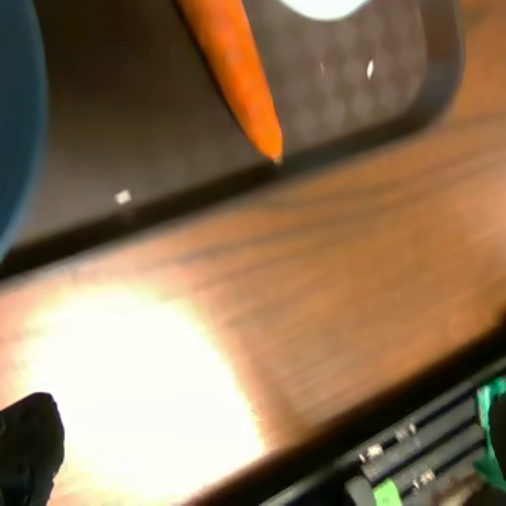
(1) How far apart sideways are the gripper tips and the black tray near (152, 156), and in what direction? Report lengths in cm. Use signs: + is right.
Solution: -5.4
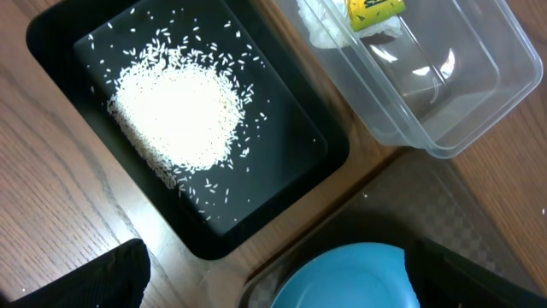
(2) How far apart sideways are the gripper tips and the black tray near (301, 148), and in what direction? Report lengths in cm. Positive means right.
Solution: 2.9
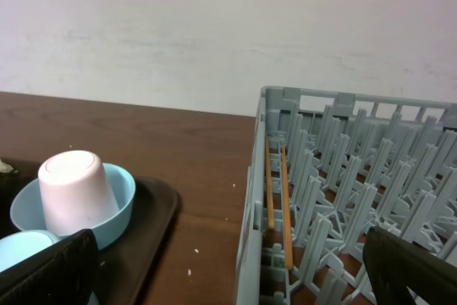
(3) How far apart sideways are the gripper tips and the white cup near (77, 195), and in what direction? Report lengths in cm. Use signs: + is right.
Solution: -13.6
